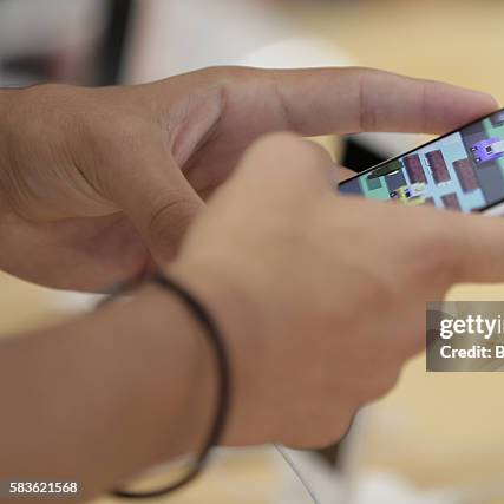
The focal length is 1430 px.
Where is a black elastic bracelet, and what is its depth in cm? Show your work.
Position in the image: (221, 388)
Opposite edges: (185, 483), (204, 308)
Span in pixels = √((204 - 185)² + (483 - 308)²) = 176 px
Actual span ≈ 4.7 cm
Distance from the camera = focal length · actual span / span in pixels = 1430 · 4.7 / 176 = 38.2 cm
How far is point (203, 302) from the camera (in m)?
0.38
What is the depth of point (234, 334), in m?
0.39
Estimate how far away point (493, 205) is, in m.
0.48
